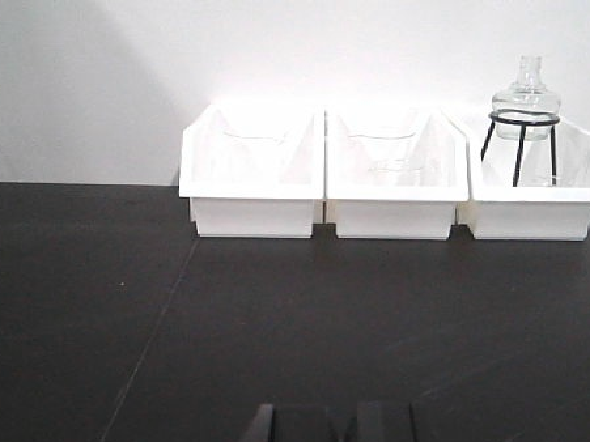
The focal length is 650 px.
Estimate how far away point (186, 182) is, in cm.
67.4
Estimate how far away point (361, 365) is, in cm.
47.7
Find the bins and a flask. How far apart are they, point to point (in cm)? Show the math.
Bins: pixel (390, 209), depth ≈ 70.3 cm
Flask: pixel (525, 102), depth ≈ 71.6 cm
Gap in the image plane ≈ 19.1 cm
Depth gap = 71.6 − 70.3 = 1.3 cm
Straight-line distance = √(gap in the image plane² + depth gap²) = √(19.1² + 1.3²) = 19.1 cm
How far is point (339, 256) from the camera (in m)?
0.67
